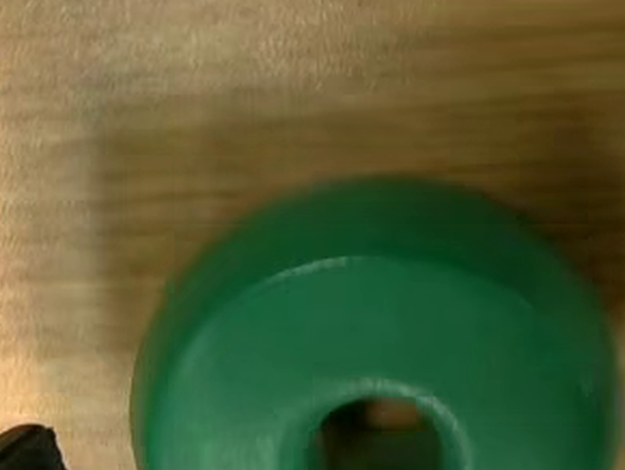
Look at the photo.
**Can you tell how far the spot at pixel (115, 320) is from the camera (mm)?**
Measured from the camera, the spot at pixel (115, 320) is 114 millimeters away.

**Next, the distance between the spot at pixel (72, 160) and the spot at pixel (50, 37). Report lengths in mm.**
The spot at pixel (72, 160) and the spot at pixel (50, 37) sit about 15 millimeters from each other.

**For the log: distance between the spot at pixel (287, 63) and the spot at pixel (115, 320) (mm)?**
The spot at pixel (287, 63) and the spot at pixel (115, 320) sit about 40 millimeters from each other.

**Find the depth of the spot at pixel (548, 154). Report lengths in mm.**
The estimated depth of the spot at pixel (548, 154) from the camera is 99 millimeters.

